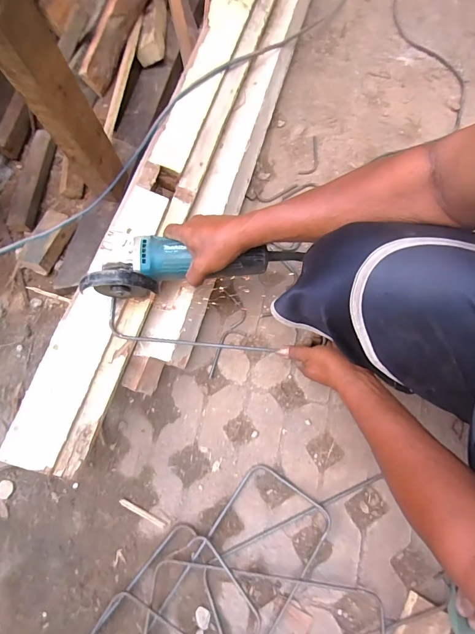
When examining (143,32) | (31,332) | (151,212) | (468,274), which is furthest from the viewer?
(143,32)

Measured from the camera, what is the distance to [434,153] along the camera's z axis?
1.179 feet

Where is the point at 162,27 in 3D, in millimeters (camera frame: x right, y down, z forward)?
(-172, -659, 828)

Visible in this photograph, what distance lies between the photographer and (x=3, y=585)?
597mm

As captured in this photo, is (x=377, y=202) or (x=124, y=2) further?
(x=124, y=2)

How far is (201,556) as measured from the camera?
0.592 metres

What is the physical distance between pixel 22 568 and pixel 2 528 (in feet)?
0.244

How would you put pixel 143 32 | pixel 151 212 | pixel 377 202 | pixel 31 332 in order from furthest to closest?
pixel 143 32 > pixel 31 332 > pixel 151 212 > pixel 377 202

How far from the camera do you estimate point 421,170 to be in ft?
1.200

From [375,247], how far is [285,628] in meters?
0.581

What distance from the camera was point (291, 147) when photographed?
31.59 inches

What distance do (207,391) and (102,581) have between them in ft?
1.138

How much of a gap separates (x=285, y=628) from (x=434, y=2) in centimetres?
132.6

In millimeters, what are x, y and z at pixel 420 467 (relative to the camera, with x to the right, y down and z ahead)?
(185, 153, 368)

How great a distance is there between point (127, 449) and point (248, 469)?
8.70 inches

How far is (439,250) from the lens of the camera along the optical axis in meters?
0.349

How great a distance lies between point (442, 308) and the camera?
0.339 metres

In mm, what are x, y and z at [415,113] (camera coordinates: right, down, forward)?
(395, -450, 805)

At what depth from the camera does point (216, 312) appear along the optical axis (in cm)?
70.8

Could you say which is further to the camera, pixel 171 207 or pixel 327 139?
pixel 327 139

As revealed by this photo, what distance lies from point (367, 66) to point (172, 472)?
983mm

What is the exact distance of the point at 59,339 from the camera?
549 mm

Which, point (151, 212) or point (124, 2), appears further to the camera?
point (124, 2)
